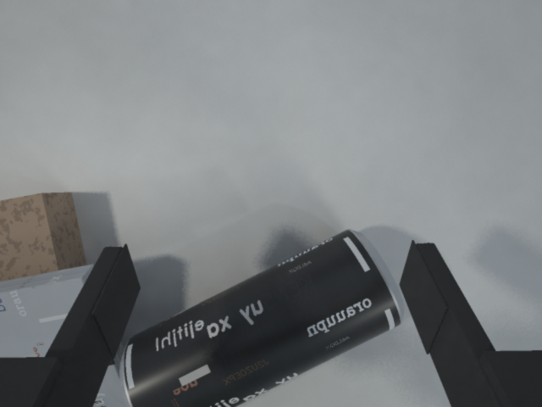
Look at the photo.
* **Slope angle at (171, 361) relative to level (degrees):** 31
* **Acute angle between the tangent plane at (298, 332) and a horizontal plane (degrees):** 2
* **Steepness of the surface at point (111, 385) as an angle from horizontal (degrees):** 15
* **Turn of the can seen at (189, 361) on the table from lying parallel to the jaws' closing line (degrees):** 26
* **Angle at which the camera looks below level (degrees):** 87
